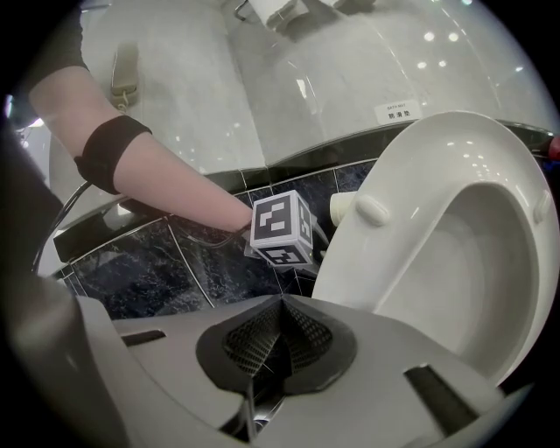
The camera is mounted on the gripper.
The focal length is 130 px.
Point to a marker cube. Write "NOT_FOUND" for anything that's not in the picture.
(280, 229)
Next, the distance between the spot at pixel (260, 196) and the spot at pixel (285, 208). In centimetres, please. Answer in a sentence.
The 3D distance between the spot at pixel (260, 196) and the spot at pixel (285, 208) comes to 28.2 cm.
